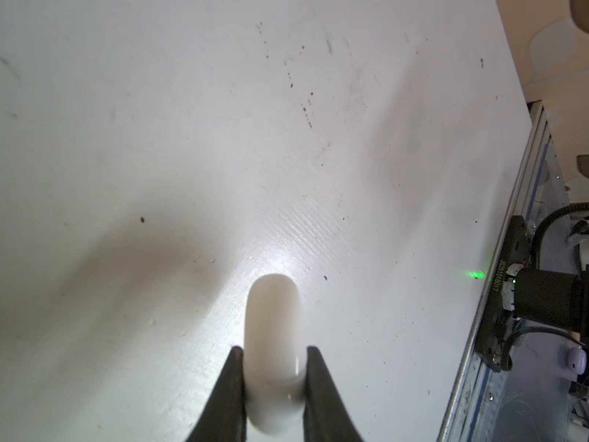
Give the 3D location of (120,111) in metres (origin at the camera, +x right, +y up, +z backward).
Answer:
(-0.080, 0.047, -0.107)

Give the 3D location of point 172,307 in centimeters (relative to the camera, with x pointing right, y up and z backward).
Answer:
(-6.3, -4.2, -12.1)

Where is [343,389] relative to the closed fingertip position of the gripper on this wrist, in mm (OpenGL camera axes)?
(45, -71, -100)

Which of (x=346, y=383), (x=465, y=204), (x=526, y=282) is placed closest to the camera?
(x=346, y=383)

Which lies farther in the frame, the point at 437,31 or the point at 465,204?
the point at 465,204

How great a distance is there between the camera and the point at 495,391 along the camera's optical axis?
0.357m

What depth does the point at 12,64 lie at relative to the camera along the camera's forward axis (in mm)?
86

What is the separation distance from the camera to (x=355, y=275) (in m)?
0.198

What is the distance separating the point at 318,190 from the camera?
0.175 metres

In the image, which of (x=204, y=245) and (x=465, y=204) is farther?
(x=465, y=204)

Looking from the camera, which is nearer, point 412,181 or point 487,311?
point 412,181

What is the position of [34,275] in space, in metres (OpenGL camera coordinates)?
(-0.105, -0.021, -0.091)

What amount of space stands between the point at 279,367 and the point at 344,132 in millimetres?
160

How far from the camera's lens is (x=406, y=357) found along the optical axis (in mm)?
242

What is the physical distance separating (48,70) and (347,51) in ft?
0.590

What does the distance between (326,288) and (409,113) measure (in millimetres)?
170

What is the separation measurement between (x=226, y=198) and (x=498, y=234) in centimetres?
38.9

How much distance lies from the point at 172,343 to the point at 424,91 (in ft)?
0.935

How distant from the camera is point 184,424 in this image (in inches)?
4.97

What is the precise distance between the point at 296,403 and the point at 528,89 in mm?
610

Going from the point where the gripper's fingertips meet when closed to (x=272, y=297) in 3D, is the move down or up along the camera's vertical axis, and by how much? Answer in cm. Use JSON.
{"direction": "up", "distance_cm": 2.6}

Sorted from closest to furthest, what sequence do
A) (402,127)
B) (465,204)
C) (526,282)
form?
1. (402,127)
2. (465,204)
3. (526,282)

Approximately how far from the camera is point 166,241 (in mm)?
119

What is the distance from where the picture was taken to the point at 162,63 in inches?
4.57

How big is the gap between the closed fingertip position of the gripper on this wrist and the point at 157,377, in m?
0.069

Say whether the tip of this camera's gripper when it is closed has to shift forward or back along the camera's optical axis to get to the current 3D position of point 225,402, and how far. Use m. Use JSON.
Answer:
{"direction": "back", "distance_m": 0.029}

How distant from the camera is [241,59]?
0.139m
